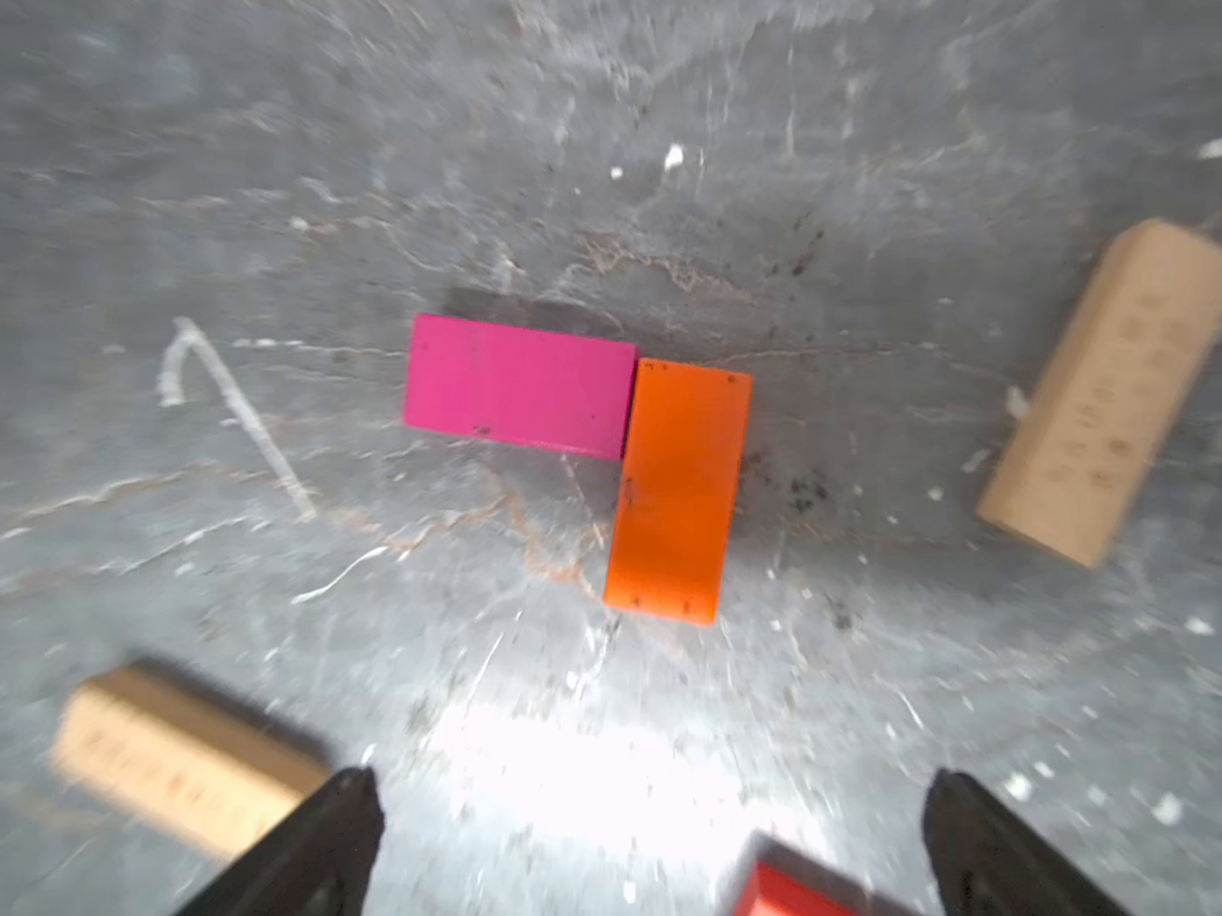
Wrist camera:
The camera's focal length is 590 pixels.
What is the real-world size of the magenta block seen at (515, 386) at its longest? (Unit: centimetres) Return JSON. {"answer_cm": 5.9}
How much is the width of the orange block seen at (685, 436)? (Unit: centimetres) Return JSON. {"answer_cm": 2.9}
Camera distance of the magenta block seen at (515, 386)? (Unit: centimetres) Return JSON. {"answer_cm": 15.3}
